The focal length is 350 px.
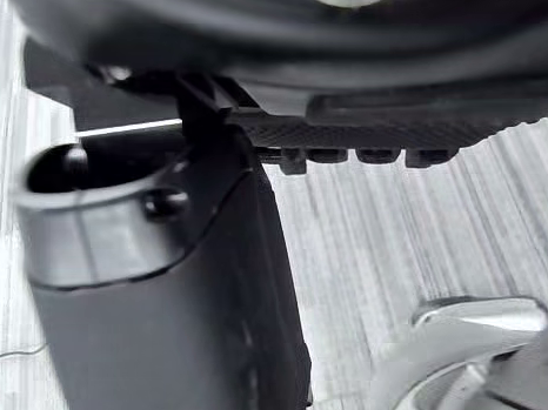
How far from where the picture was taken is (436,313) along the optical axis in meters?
0.522

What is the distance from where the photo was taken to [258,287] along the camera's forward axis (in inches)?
2.50

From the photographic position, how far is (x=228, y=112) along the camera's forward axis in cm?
6.8

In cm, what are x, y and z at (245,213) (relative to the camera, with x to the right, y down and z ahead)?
(-0.5, 0.2, 6.4)

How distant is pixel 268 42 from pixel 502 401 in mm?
172

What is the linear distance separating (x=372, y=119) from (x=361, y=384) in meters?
0.578

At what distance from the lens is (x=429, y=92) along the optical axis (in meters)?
0.055

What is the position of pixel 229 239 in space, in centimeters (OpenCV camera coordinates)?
(-0.7, 0.6, 6.0)

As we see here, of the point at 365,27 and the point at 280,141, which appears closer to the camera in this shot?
the point at 365,27

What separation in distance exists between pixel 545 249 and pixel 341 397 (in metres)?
0.397

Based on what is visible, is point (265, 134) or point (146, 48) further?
point (265, 134)

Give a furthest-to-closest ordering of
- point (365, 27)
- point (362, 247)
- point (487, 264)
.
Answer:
1. point (362, 247)
2. point (487, 264)
3. point (365, 27)

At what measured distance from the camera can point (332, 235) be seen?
627mm

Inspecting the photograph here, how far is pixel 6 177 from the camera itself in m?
0.965

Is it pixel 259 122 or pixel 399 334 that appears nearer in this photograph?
pixel 259 122

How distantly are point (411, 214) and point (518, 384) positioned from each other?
0.467m

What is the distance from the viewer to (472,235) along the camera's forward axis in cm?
53.6

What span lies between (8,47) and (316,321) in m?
1.127

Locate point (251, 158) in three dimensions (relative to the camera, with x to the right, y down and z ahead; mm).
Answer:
(-4, -9, 69)

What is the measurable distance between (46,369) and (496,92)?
0.933 meters

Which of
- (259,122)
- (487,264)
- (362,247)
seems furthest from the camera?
(362,247)

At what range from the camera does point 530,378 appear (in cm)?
13.5

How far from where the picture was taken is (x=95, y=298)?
0.172 feet
